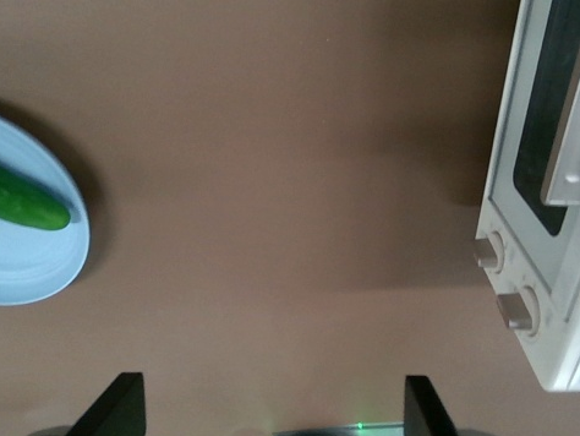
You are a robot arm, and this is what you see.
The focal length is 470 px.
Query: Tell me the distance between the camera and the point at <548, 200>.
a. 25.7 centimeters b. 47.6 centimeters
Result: a
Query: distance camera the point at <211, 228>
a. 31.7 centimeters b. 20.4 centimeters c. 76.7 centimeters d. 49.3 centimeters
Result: d
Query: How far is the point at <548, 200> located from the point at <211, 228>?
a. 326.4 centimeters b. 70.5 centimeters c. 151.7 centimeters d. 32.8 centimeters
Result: d
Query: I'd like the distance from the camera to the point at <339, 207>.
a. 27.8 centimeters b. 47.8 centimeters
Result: b
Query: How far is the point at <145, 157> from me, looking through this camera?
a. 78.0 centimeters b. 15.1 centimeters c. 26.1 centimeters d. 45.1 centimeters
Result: d
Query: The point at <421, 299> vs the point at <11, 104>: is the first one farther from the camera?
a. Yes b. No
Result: a
